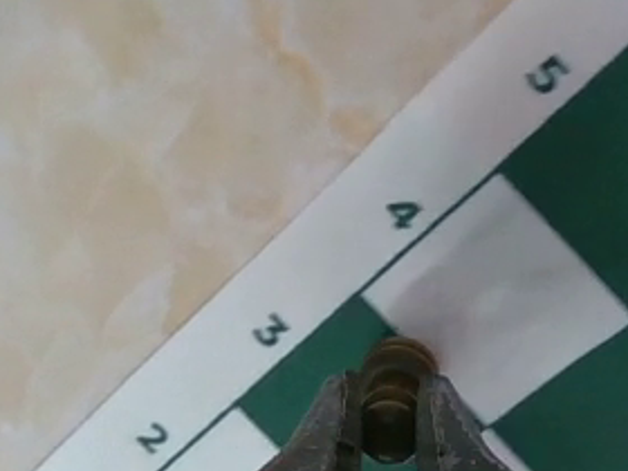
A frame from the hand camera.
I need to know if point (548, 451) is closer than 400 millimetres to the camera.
yes
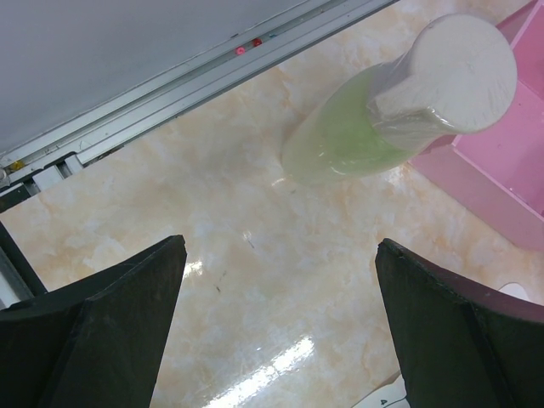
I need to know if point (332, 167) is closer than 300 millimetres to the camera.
yes
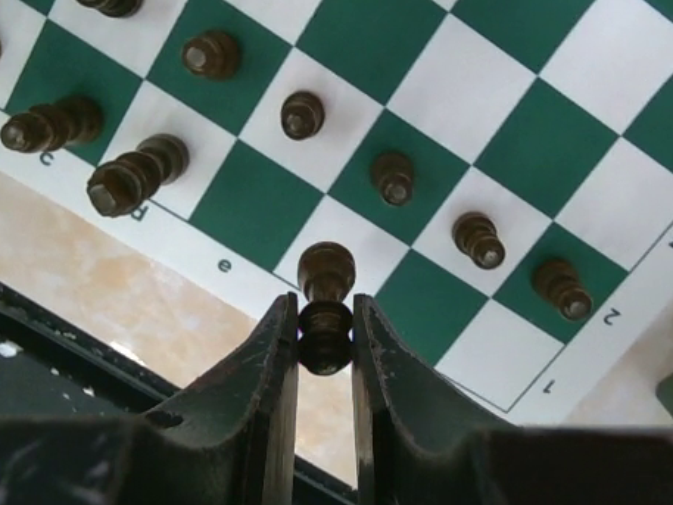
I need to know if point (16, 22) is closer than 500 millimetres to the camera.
yes
